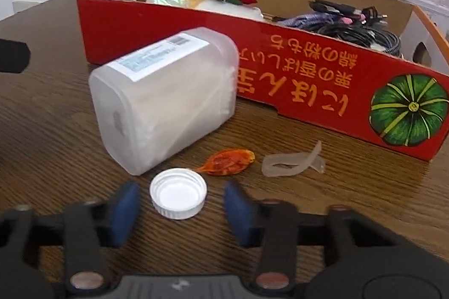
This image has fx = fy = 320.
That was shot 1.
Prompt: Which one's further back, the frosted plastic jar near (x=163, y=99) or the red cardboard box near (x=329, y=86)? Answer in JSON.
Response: {"value": "red cardboard box"}

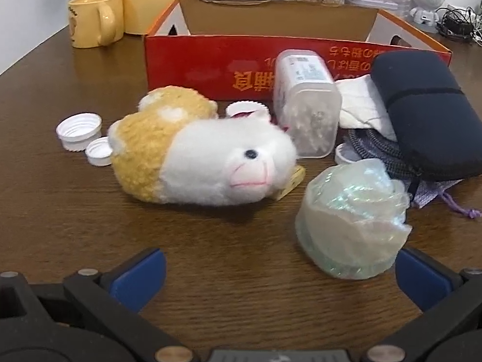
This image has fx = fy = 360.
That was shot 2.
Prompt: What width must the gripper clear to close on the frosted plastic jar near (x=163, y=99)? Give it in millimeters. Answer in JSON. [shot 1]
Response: {"value_mm": 93}

